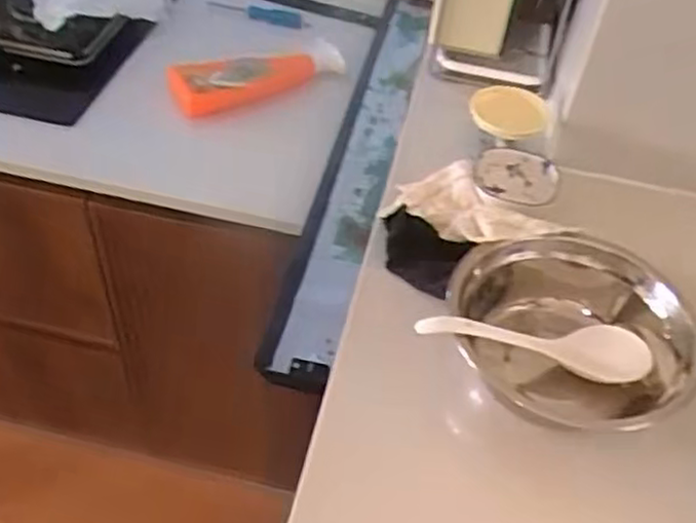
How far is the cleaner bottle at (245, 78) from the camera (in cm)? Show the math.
Edges: (170, 92), (345, 62)
Physical size across the line of sight ≈ 23.4 cm
Apparent size = √((345 - 170)² + (92 - 62)²) = 178 px
Focal length ≈ 740 px
Distance from the camera = focal length · physical size / apparent size = 740 · 23.4 / 178 = 97.3 cm
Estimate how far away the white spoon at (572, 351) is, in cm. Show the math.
Edges: (413, 326), (653, 360)
Physical size across the line of sight ≈ 20.6 cm
Apparent size = √((653 - 413)² + (360 - 326)²) = 242 px
Distance from the camera = focal length · physical size / apparent size = 740 · 20.6 / 242 = 63.0 cm
